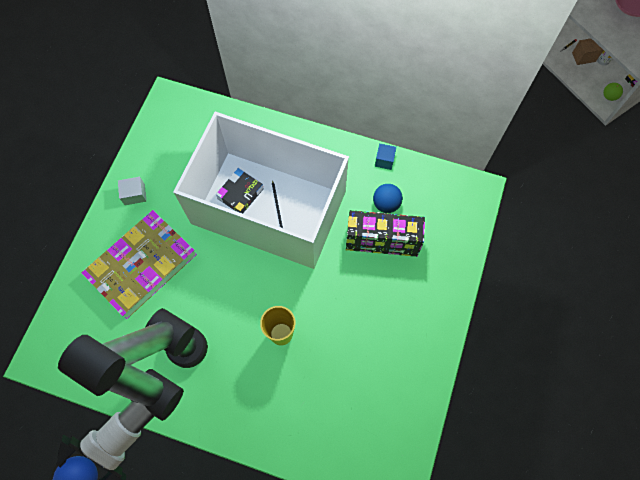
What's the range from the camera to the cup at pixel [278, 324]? 4 ft
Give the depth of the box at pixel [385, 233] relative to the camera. 4 ft
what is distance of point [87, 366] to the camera 3 ft
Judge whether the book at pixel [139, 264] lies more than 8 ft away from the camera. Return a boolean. false
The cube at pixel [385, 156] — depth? 4 ft
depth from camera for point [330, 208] 4 ft
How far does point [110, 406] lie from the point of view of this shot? 4 ft
